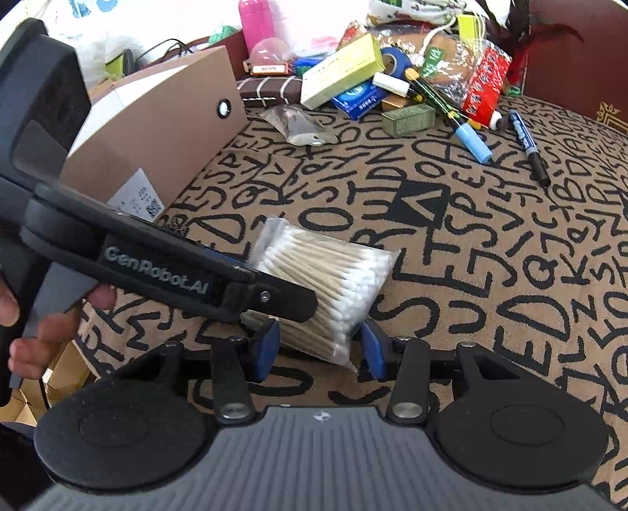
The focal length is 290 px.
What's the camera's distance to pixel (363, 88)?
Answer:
Maybe 31.8 cm.
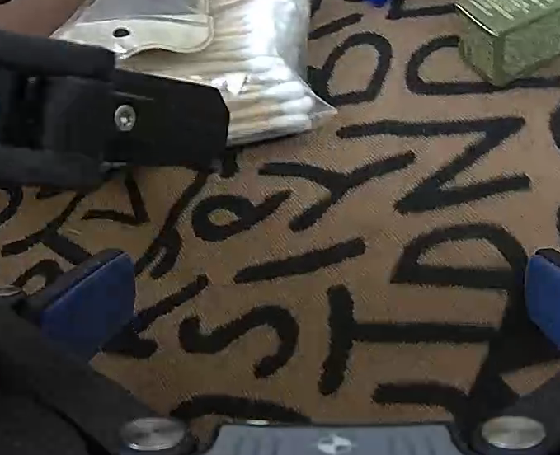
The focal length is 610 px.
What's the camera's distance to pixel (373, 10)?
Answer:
Maybe 22.8 cm.
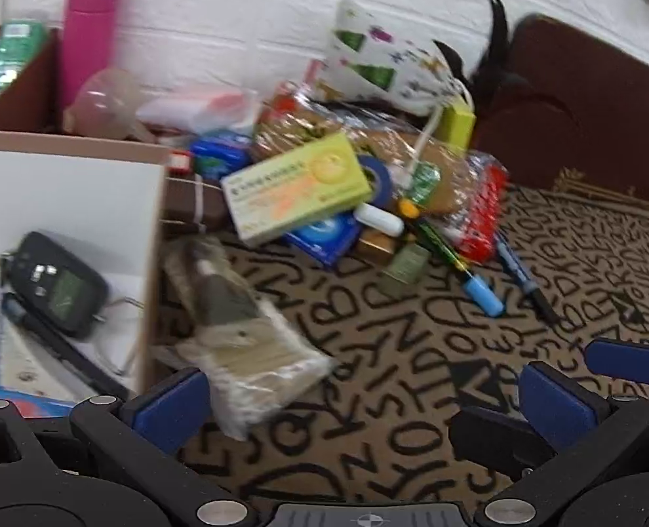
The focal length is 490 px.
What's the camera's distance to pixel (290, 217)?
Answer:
Maybe 41.5 cm.
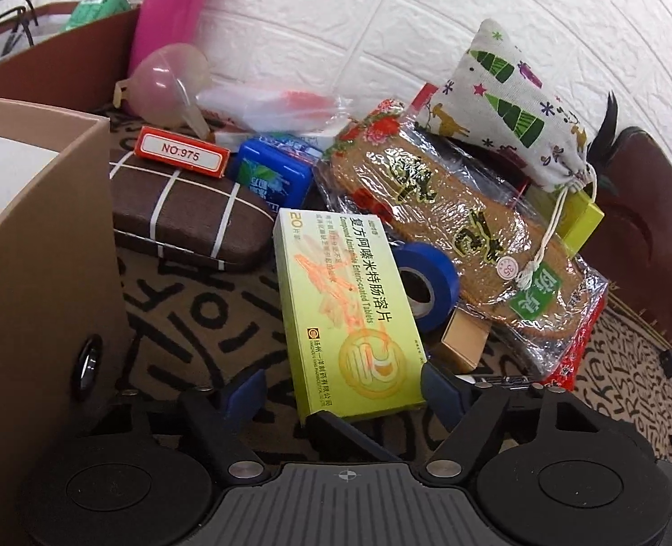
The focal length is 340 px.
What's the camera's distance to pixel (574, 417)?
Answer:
Maybe 7.1 cm.
